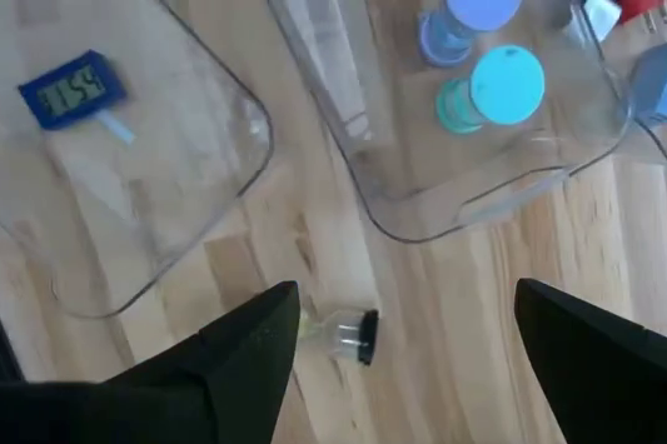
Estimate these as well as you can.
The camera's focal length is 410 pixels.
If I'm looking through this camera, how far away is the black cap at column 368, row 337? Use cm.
The black cap at column 368, row 337 sits about 34.4 cm away.
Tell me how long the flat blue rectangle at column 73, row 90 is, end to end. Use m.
I'd say 0.066 m.
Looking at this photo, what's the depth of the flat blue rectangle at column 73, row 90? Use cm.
I'd estimate 29.3 cm.
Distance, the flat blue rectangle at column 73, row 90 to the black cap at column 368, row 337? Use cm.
~29.4 cm
